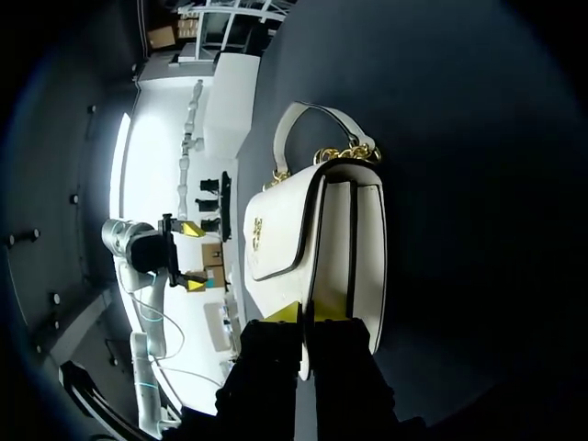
In camera coordinates, the spot at pixel (351, 290) has a depth of 108 mm.
The spot at pixel (352, 204) has a depth from the camera of 110 mm.
Going straight from the spot at pixel (285, 165) to the spot at pixel (352, 204) covers 172 mm.
